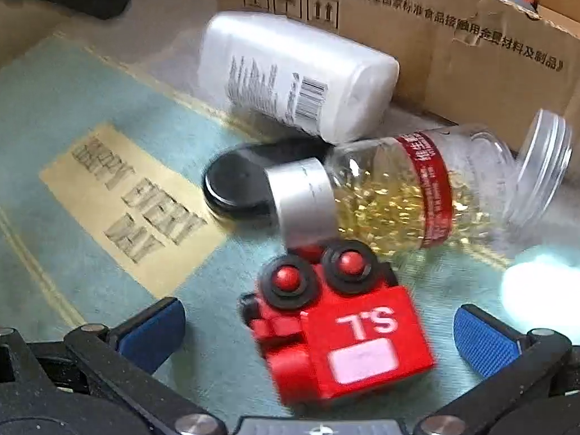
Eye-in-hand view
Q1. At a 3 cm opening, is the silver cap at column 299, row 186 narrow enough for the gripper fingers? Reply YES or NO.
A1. YES

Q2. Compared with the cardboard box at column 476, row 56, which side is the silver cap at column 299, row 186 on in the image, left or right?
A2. left

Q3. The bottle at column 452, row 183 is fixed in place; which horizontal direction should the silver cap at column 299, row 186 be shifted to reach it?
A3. right

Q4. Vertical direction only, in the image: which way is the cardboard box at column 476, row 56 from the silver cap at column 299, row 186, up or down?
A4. up

